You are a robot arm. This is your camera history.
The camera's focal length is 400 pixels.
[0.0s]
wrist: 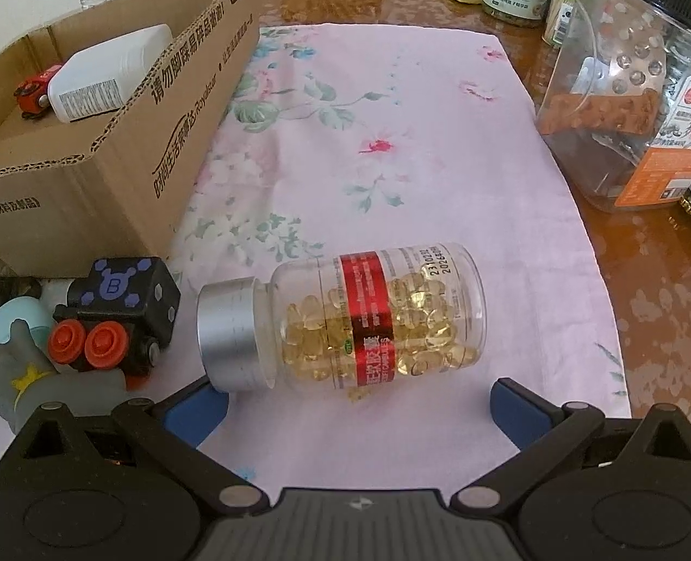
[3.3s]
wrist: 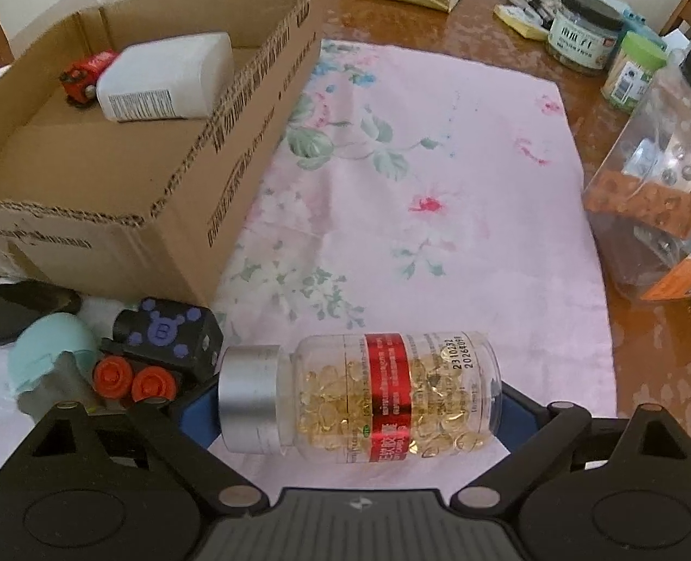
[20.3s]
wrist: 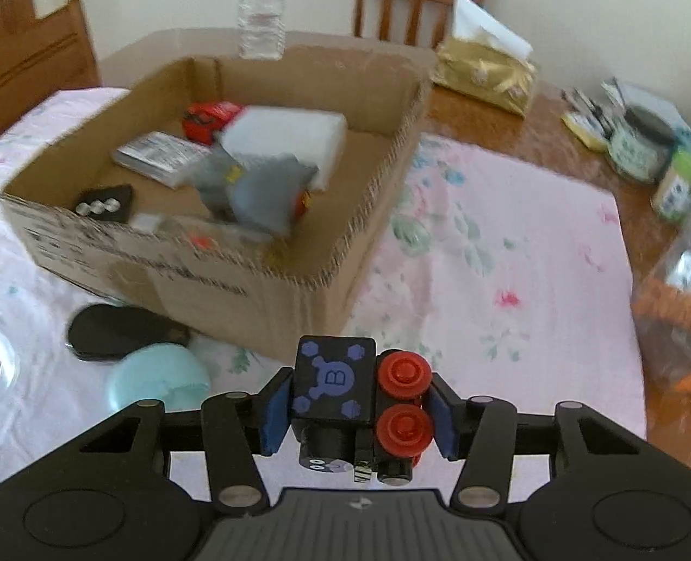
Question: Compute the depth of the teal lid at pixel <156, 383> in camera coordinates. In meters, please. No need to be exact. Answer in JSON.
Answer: {"value_m": 0.19}

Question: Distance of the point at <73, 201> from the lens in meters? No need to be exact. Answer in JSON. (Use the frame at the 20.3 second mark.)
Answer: {"value_m": 0.28}

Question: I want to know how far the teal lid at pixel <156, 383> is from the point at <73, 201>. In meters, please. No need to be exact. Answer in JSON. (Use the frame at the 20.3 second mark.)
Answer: {"value_m": 0.20}

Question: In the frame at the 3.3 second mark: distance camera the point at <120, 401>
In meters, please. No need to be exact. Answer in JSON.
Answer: {"value_m": 0.14}

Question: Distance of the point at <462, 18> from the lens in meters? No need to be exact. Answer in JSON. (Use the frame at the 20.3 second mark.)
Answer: {"value_m": 0.42}

